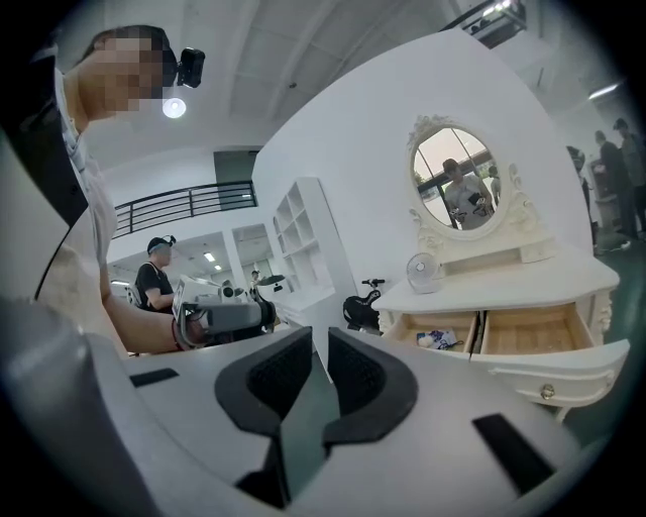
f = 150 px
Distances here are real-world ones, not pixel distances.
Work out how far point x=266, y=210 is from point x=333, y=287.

249 centimetres

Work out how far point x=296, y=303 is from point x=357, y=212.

99 centimetres

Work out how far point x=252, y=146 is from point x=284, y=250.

389 centimetres

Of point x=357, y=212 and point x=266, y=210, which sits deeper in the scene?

point x=266, y=210

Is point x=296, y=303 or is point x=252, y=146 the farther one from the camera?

point x=252, y=146

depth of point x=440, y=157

62 centimetres

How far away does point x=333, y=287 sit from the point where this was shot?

135 centimetres

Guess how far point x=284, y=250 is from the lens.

208 centimetres

